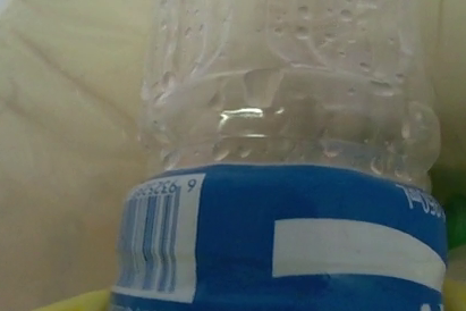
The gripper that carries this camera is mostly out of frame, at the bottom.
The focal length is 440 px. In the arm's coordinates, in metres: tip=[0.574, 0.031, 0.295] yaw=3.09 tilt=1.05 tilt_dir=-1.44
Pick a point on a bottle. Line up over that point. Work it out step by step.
Bottle: at (284, 241)
Where the gripper would land: (271, 307)
Offset right in the picture ~ 0.012 m
Offset up in the picture ~ 0.003 m
Picture right, in the arm's axes = (cos(yaw), sin(yaw)) = (cos(3.09), sin(3.09)) = (-0.999, 0.052)
Picture up, in the arm's axes = (-sin(yaw), cos(yaw)) = (-0.052, -0.999)
Move = offset right * picture right + offset up * picture up = 0.012 * (-0.999, 0.052) + 0.003 * (-0.052, -0.999) = (-0.012, -0.002) m
Target = tip + move = (0.574, 0.031) + (-0.012, -0.002) = (0.562, 0.029) m
Length of the move = sqrt((-0.012)**2 + (-0.002)**2) = 0.012 m
Lined up to begin with (within 0.02 m)? 0.012 < 0.02, so yes
